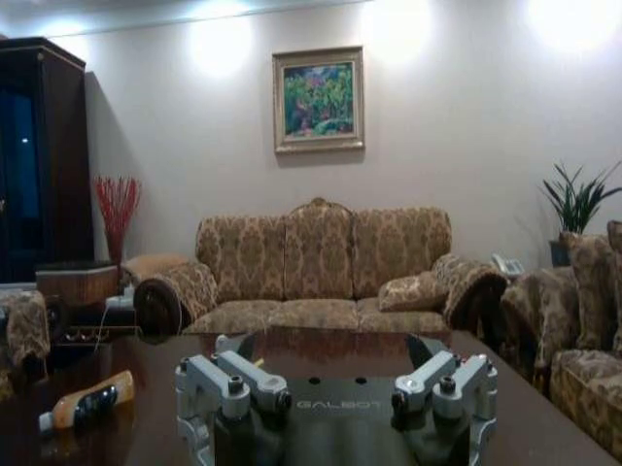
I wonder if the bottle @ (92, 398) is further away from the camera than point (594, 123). No.
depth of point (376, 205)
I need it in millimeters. It's roughly 2790 mm from the lens.
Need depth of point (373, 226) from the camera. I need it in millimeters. I'd estimate 2487 mm.
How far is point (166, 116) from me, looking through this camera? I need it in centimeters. Close to 296.1 cm.
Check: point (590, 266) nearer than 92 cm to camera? No.
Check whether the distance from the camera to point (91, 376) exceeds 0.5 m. Yes.
